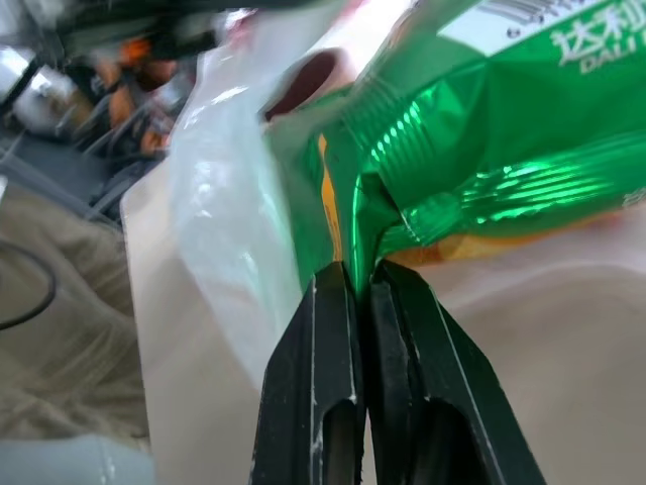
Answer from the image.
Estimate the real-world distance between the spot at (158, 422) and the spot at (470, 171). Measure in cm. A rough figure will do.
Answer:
Straight line: 29 cm.
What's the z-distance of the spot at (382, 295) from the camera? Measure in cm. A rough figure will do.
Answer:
Roughly 7 cm.
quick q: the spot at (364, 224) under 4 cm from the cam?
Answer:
No.
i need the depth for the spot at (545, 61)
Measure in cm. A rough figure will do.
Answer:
Close to 7 cm.
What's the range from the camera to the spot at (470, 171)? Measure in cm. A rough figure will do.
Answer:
That's 8 cm.
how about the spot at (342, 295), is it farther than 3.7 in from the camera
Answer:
No.
